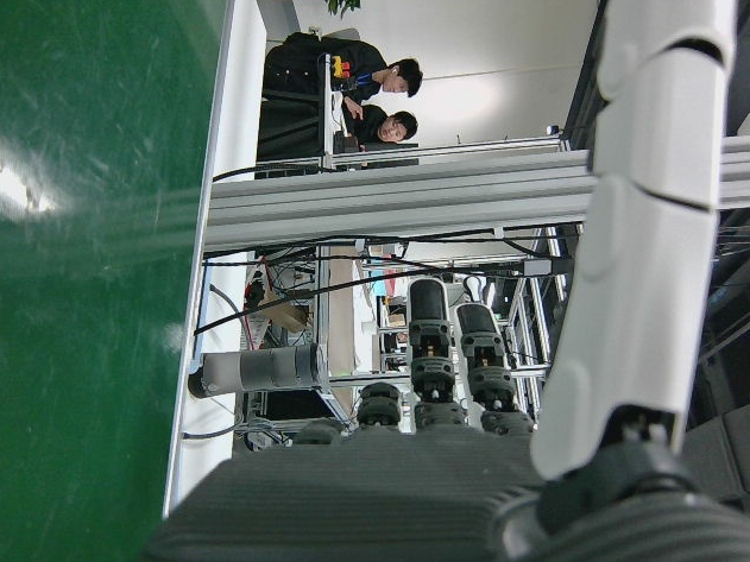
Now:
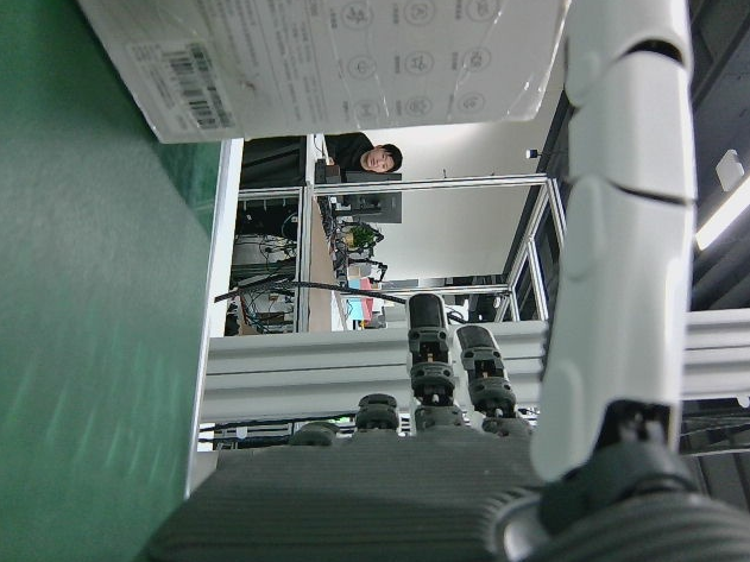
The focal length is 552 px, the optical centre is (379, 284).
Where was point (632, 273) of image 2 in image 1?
moved
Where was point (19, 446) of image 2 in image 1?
[101, 49]
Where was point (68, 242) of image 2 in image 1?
out of view
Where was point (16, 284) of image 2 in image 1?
out of view
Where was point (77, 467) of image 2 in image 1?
[130, 98]
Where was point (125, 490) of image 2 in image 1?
[158, 150]
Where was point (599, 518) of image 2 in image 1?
on the gripper
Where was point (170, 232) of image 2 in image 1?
[184, 21]
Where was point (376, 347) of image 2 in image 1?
[355, 183]
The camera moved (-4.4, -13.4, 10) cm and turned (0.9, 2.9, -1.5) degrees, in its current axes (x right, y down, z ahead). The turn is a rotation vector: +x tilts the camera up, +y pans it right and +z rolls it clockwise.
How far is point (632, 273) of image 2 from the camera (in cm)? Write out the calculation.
Match in image 1: it moved, so can't triangulate
Depth ≈ 7.7 cm
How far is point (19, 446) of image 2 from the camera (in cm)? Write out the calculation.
Match in image 1: (101, 49)
Lens distortion: small
Without the rotation = (101, 49) rotated by (-0.9, -2.9, 1.5) degrees = (73, 45)
Shift in y = 45 - 446 = -401 px
Pixels from centre = 45 - 284 = -239 px
Depth = (focal length · move down - pixels from centre · move ahead) / shift = (552 · (-13.4) - (-239) · 10) / (-401) = (-7396.8 - (-2390)) / (-401) = -5006.8 / (-401) = 12.5 cm
